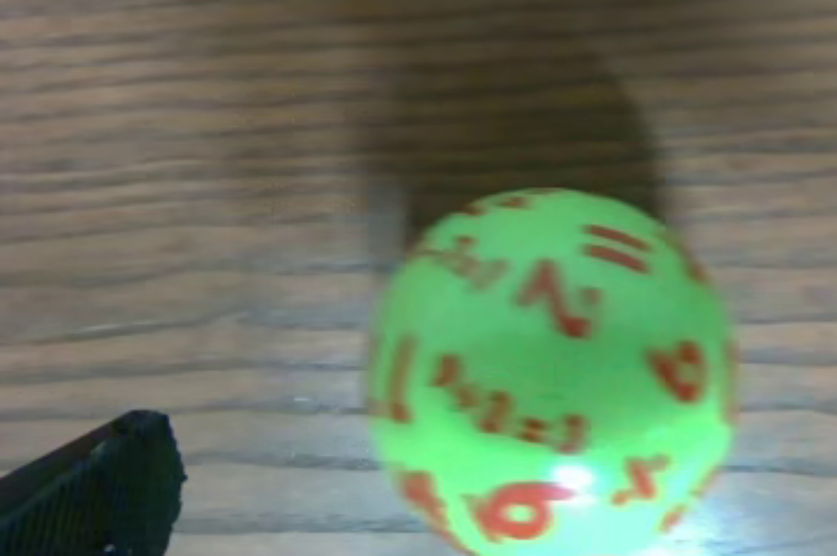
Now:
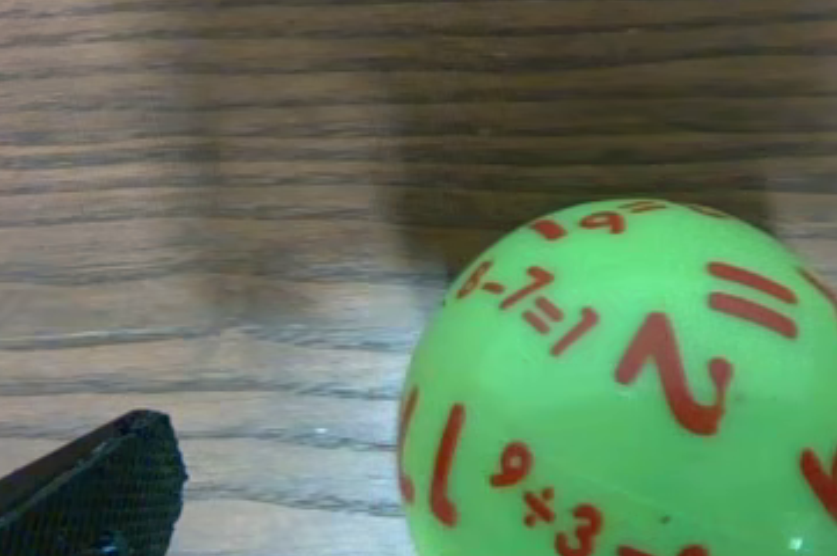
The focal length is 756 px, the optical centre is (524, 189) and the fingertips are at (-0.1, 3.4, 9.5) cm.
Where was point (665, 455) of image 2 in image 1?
[553, 353]
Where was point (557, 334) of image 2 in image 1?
[476, 278]
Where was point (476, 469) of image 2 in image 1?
[422, 376]
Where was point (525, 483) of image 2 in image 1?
[455, 381]
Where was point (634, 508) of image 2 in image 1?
[532, 390]
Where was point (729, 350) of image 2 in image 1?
[598, 282]
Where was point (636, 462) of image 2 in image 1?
[532, 359]
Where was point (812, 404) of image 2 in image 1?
[658, 317]
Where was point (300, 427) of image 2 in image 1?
[283, 397]
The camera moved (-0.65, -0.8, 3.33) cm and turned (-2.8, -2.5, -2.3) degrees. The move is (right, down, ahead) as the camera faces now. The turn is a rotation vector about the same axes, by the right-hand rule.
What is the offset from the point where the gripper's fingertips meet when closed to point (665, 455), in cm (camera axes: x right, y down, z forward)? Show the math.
Same point in image 1: (553, 353)
Lens distortion: small
Without the rotation = (553, 353) rotated by (2.8, 2.5, 2.3) degrees = (580, 317)
Shift in y = 317 - 455 = -138 px
Pixels from centre = 317 - 189 = 128 px
Depth = (focal length * move down - pixels from centre * move ahead) / shift = (756 * (-0.8) - 128 * 3.33) / (-138) = (-604.8 - 426.24) / (-138) = -1031.04 / (-138) = 7.5 cm
Right of the camera = (x - centre x) * depth / focal length = (665 - 524) * 7.5 / 756 = 1.4 cm
Down from the camera = (y - centre y) * depth / focal length = (455 - 189) * 7.5 / 756 = 2.6 cm
Offset = (right, down, depth) - fingertips = (1.4, 2.6, 7.5) - (-0.1, 3.4, 9.5) = (1.5, -0.8, -2.0) cm
Between the fingers? maybe
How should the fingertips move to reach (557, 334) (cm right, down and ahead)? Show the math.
Same point in image 1: (476, 278)
Lens distortion: small
Without the rotation = (476, 278) rotated by (2.8, 2.5, 2.3) degrees = (506, 239)
Shift in y = 239 - 334 = -95 px
Pixels from centre = 239 - 189 = 50 px
Depth = (focal length * move down - pixels from centre * move ahead) / shift = (756 * (-0.8) - 50 * 3.33) / (-95) = (-604.8 - 166.5) / (-95) = -771.3 / (-95) = 8.1 cm
Right of the camera = (x - centre x) * depth / focal length = (557 - 524) * 8.1 / 756 = 0.4 cm
Down from the camera = (y - centre y) * depth / focal length = (334 - 189) * 8.1 / 756 = 1.6 cm
Offset = (right, down, depth) - fingertips = (0.4, 1.6, 8.1) - (-0.1, 3.4, 9.5) = (0.5, -1.8, -1.4) cm
Between the fingers? no
